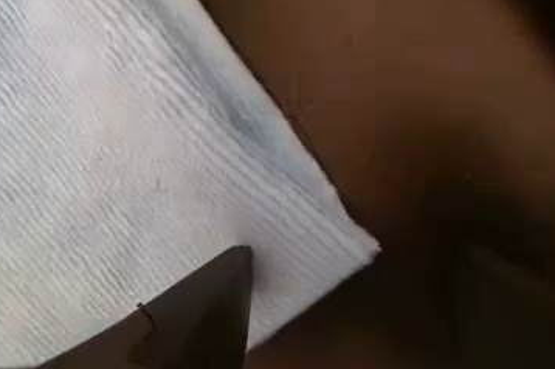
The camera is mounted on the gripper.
In the image from the wrist camera, what shift lines the gripper up on the ribbed cloth near x=55, y=148?
1. 6.8 cm to the left; 2.2 cm up
2. 6.8 cm to the right; 2.2 cm up
3. 6.8 cm to the left; 2.2 cm down
4. 6.8 cm to the right; 2.2 cm down
Answer: 1
How much further along its pointing direction must the tool tip go to reach the level of the ribbed cloth near x=55, y=148?
Answer: 1.5 cm
